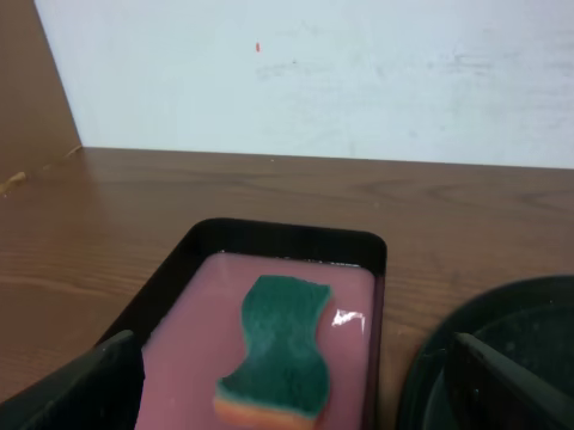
[request] how far away is the point at (139,226) from the camera in this shot
[reply] 473 mm
[request] Does the point at (197,226) or the point at (225,140) sit farther from the camera?
[reply] the point at (225,140)
[request] Using depth, how far is the point at (225,140) from the point at (521,62)?
[reply] 440 mm
[request] Is the distance from the camera to the point at (521,62) greater than the distance to the point at (69,161)?
[reply] no
[request] Quick one: depth of the point at (103,194)?
[reply] 551 mm
[request] Depth reading at the point at (496,71)?
[reply] 505 mm
